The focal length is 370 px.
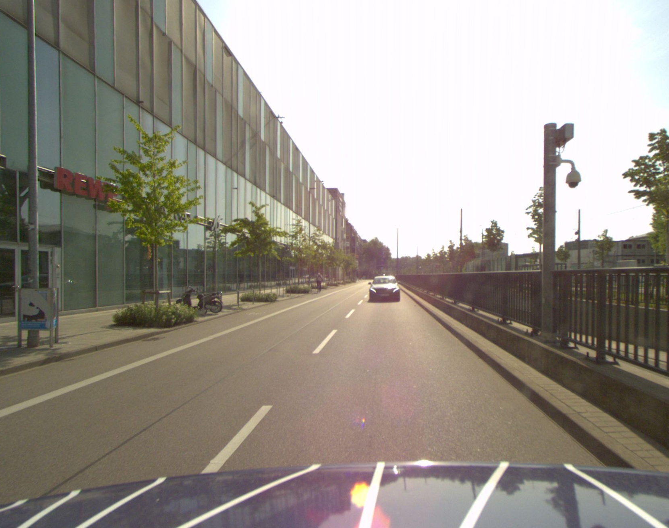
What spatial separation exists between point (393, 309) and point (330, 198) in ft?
190

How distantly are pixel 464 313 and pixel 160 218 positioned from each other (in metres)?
10.2

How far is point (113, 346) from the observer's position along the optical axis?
956 cm

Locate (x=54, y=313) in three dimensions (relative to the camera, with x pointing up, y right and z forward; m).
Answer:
(-1.15, -6.18, 9.12)

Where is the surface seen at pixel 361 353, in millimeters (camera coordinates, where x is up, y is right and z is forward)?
(-1900, 631, 7605)

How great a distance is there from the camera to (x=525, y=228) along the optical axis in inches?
782

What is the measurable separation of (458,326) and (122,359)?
26.5 feet

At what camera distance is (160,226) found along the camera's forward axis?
13007mm

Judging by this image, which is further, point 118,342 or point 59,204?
point 59,204

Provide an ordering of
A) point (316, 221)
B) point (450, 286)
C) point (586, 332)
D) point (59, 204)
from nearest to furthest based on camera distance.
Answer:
point (586, 332)
point (450, 286)
point (59, 204)
point (316, 221)

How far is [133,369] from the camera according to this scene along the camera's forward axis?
744 cm

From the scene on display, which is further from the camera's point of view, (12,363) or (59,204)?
(59,204)

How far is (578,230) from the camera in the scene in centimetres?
4306

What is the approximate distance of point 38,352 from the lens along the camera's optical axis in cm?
880

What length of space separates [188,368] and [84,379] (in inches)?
63.1

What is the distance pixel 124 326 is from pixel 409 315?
31.5 feet

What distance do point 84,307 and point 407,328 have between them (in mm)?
12403

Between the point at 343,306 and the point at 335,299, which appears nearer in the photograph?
the point at 343,306

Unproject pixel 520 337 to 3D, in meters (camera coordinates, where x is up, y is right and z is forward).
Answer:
(-1.29, 3.28, 5.95)

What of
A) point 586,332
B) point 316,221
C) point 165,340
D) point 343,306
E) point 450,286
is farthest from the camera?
point 316,221

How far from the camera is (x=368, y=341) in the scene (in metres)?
8.98

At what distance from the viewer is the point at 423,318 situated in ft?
42.4

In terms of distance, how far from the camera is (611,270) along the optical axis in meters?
66.2
